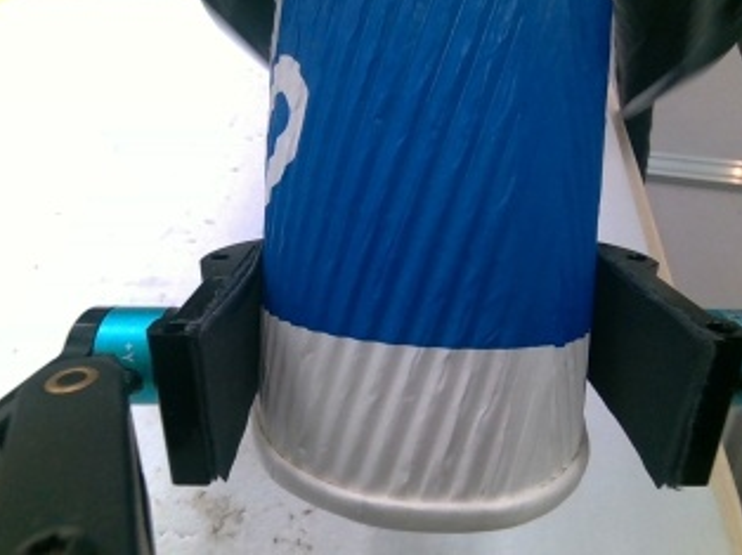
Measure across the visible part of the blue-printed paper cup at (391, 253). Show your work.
True size: about 5.4 cm
Edge pixels: (266, 248), (594, 263)
Size in pixels = sqrt((594 - 266)^2 + (263 - 248)^2) = 328 px
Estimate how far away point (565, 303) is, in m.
0.080
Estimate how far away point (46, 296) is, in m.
0.247
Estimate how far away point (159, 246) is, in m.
0.264
